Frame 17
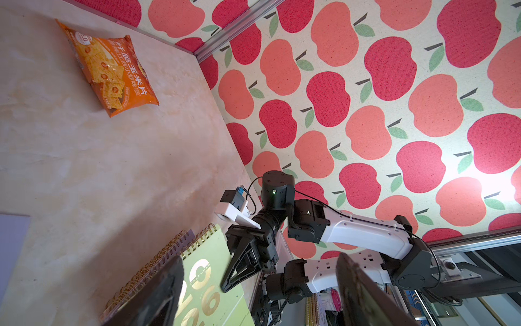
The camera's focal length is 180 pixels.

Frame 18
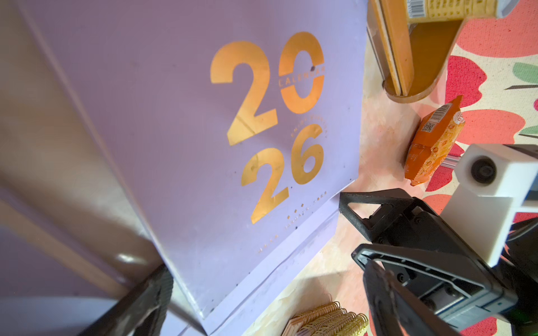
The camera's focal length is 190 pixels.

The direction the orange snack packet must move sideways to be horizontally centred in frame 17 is right.
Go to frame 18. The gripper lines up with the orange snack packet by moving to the right.
